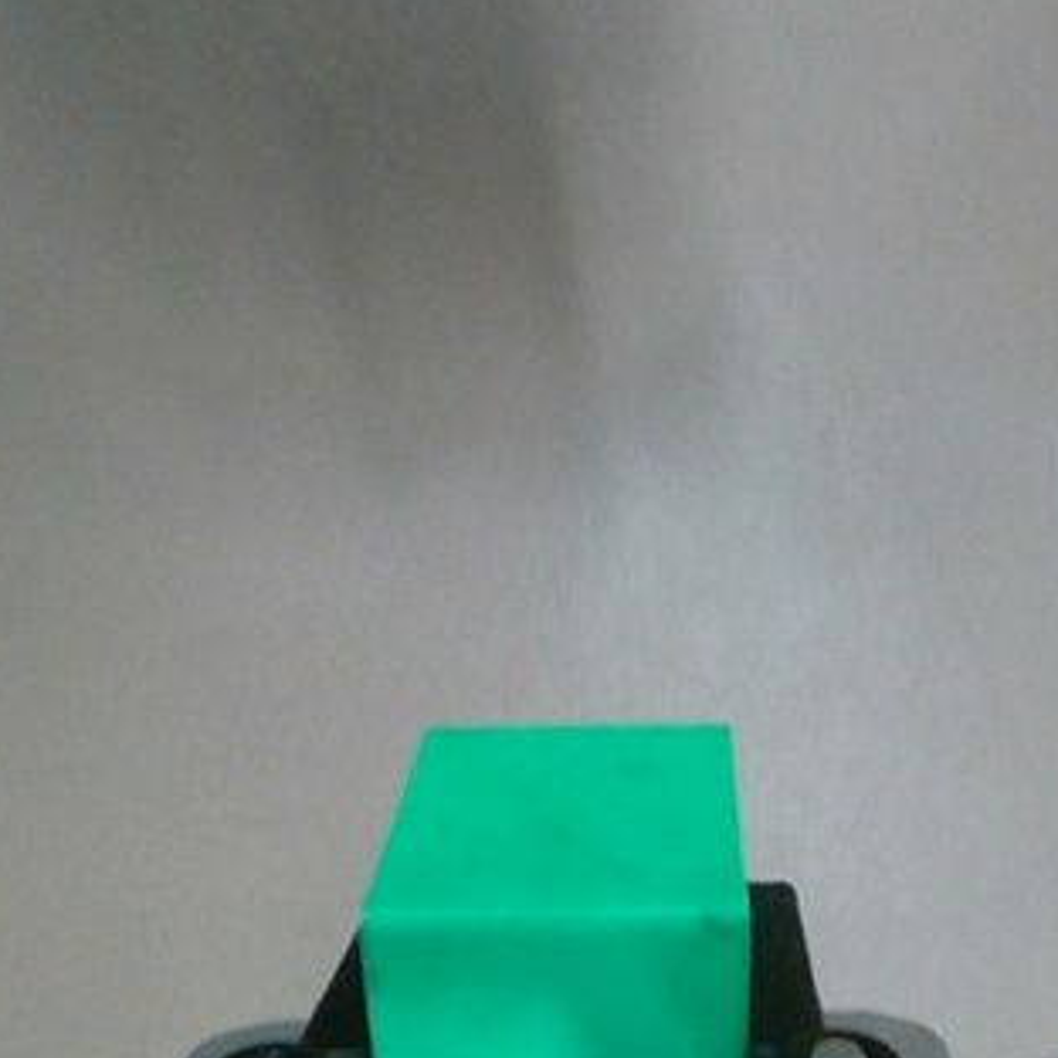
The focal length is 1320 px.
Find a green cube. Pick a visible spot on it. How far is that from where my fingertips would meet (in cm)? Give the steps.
Where the fingertips would meet: at (583, 954), depth ≈ 16.4 cm
Green cube: at (561, 910), depth ≈ 11.9 cm
Forward = object depth - fingertip depth = 11.9 - 16.4 = -4.5 cm
Right of the fingertips ≈ 0.1 cm
Down from the fingertips ≈ -2.0 cm
Total distance = sqrt(forward^2 + right^2 + down^2) = sqrt((-4.5)^2 + 0.1^2 + (-2.0)^2) = 4.9 cm
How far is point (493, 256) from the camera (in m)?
0.298
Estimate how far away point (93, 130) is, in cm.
28.8
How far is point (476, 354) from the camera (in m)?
0.302
